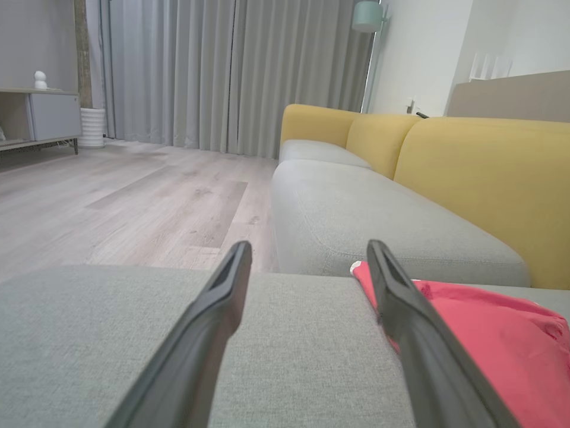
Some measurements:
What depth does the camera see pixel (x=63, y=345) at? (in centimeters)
About 24.6 cm.
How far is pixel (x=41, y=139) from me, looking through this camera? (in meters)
Roughly 2.074 m from the viewpoint.
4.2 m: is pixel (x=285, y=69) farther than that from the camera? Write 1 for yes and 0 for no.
0
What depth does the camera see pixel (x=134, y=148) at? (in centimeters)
306.5 cm from the camera.
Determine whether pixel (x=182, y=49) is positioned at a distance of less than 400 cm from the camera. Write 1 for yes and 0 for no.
1
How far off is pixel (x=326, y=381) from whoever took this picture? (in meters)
It's about 0.224 m away.
